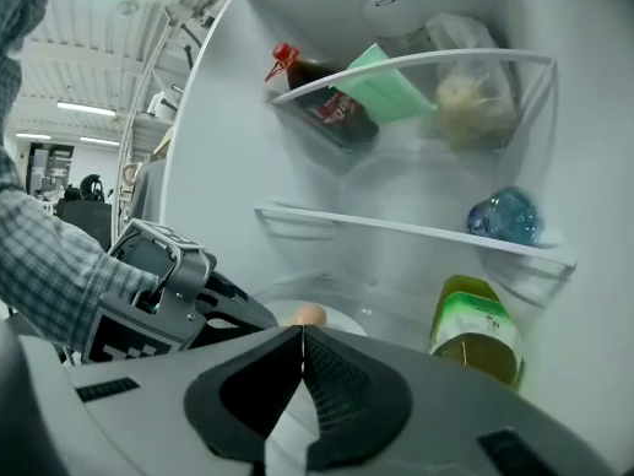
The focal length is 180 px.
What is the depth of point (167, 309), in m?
0.102
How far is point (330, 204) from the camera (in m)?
0.484
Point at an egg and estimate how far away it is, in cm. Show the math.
Position in the image: (308, 314)
Edges: (295, 313), (326, 316)
Span in the image = √((326 − 295)² + (316 − 313)²) = 31 px
Actual span ≈ 3.7 cm
Distance from the camera = focal length × actual span / span in the image = 180 × 3.7 / 31 = 21.5 cm
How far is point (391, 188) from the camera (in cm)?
42.1
